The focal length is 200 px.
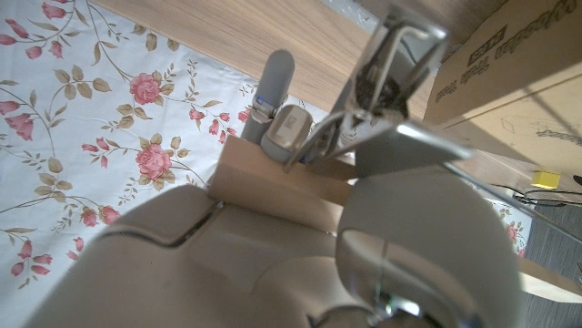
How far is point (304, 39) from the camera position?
23.1 cm

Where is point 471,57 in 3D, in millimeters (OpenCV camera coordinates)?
(129, -76, 147)

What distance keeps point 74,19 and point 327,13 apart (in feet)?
1.34

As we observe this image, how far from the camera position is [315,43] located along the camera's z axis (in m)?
0.23

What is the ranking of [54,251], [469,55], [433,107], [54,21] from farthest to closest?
1. [54,251]
2. [54,21]
3. [433,107]
4. [469,55]

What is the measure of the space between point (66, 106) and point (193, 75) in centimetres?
20.1

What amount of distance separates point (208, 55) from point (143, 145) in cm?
19.3

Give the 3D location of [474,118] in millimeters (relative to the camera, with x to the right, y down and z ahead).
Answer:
(125, -33, 140)

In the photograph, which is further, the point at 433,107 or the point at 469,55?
the point at 433,107

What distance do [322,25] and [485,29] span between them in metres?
0.13

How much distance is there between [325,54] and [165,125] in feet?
1.03

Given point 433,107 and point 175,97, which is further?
point 175,97

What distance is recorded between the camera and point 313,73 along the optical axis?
304mm

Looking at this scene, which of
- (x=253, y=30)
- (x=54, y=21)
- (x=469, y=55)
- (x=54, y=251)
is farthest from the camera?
(x=54, y=251)

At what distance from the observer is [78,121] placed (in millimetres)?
338

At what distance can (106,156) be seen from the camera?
35.7 centimetres

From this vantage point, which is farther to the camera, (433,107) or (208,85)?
(208,85)

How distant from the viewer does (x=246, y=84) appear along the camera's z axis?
41.1cm

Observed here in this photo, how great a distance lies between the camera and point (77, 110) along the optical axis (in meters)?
0.34

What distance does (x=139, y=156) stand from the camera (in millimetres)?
372

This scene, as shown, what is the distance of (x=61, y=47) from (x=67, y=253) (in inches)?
12.52

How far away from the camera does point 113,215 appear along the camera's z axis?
1.218ft

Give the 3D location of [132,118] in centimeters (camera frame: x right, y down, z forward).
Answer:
(-29.0, -8.6, 36.1)
